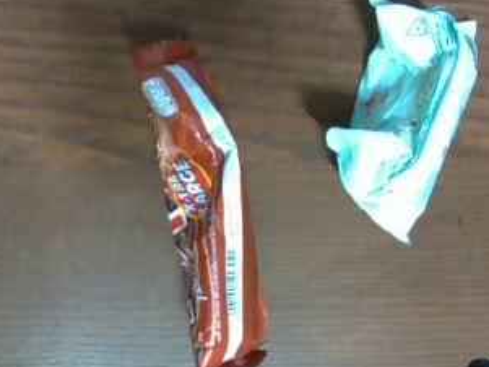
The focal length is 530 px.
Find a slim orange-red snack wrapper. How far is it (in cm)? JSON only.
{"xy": [200, 164], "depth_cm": 25.8}
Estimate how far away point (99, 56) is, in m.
0.281
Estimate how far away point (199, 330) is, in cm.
24.9
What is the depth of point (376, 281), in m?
0.291
